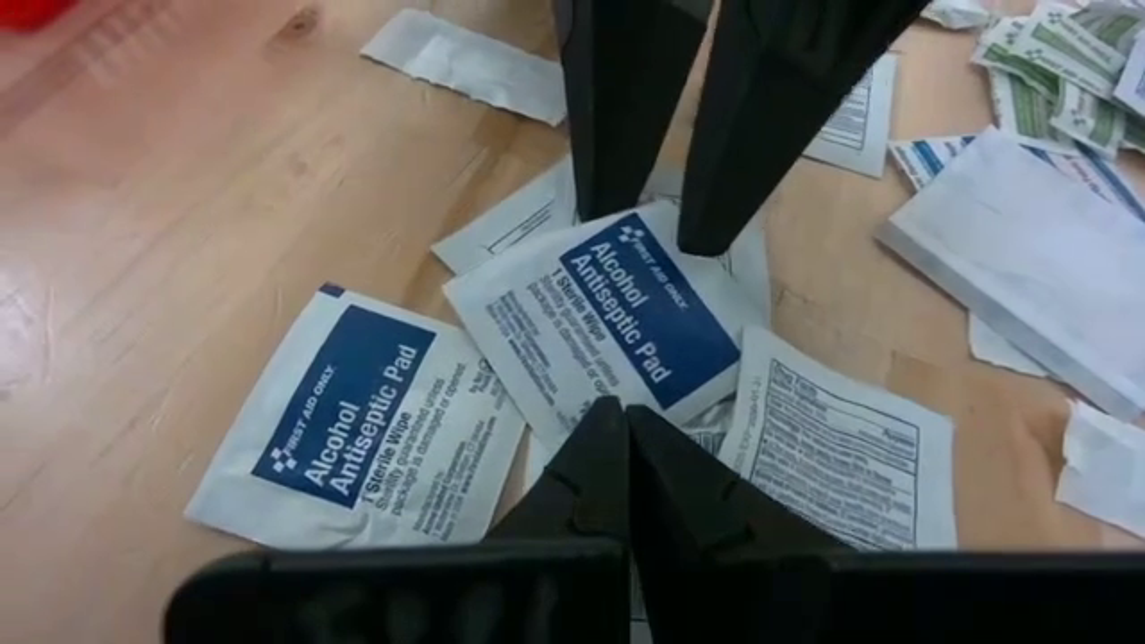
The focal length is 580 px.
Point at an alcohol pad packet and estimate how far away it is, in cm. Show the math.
Pixel: (364, 458)
Edges: (249, 398), (501, 484)
Apparent size = √((501 − 249)² + (484 − 398)²) = 266 px
Real size ≈ 5.1 cm
Depth = focal length × real size ÷ apparent size = 580 × 5.1 ÷ 266 = 11.1 cm
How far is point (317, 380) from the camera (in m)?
0.111
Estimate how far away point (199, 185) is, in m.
0.131
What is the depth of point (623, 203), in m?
0.132
